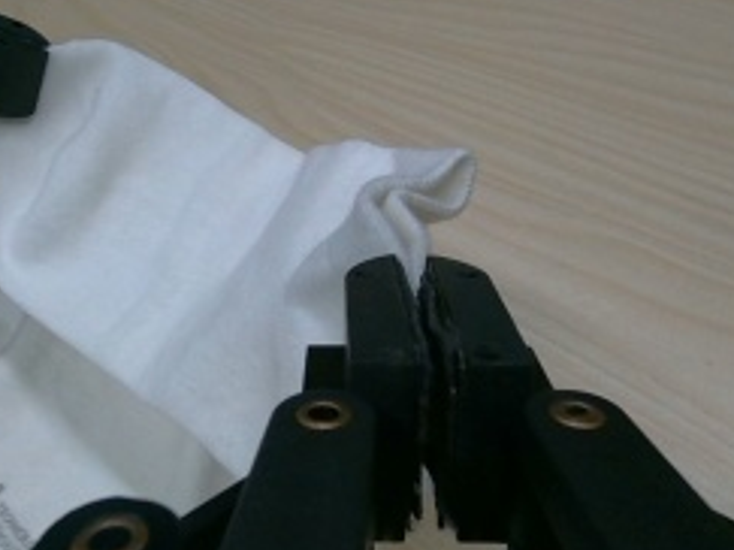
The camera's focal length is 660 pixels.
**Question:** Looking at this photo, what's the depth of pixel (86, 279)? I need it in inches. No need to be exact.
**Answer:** About 7 inches.

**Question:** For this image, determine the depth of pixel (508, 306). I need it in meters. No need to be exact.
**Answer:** Depth: 0.21 meters.

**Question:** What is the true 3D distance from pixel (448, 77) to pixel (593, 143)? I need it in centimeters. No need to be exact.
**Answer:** Roughly 7 centimeters.

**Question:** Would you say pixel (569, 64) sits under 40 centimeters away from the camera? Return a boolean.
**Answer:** true

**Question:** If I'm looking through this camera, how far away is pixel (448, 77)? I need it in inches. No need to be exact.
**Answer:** Approximately 11 inches.

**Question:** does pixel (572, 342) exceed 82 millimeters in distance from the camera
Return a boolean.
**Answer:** true

